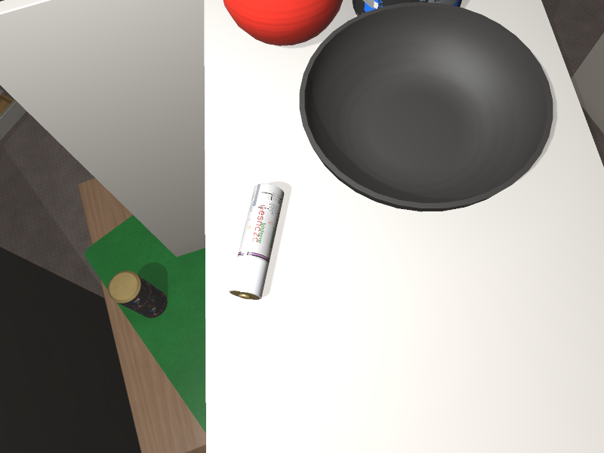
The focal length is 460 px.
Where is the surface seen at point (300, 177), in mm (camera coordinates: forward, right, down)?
(290, -1, -30)

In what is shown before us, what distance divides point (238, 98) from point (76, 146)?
29.7 centimetres

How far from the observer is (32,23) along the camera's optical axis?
37.6 cm

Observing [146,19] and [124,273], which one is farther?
[124,273]

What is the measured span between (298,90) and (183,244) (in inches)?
22.99

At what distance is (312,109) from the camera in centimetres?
27.8

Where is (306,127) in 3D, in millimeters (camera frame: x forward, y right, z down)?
(259, 3, -55)

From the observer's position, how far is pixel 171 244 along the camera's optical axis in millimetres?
831

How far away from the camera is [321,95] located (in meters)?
0.287

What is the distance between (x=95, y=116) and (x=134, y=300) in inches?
13.41

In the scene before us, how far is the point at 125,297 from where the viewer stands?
2.382ft

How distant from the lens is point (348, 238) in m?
0.273

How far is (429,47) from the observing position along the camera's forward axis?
0.990 feet

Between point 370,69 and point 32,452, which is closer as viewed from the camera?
point 370,69

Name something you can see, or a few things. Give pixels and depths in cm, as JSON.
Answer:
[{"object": "can", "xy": [137, 294], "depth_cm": 73.0}, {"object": "bowl", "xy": [426, 106], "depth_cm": 29.8}, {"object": "battery", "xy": [257, 242], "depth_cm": 25.6}]

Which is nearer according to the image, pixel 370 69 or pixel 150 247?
pixel 370 69

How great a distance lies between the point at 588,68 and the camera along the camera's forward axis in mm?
1676

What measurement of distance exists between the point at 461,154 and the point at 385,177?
50 mm
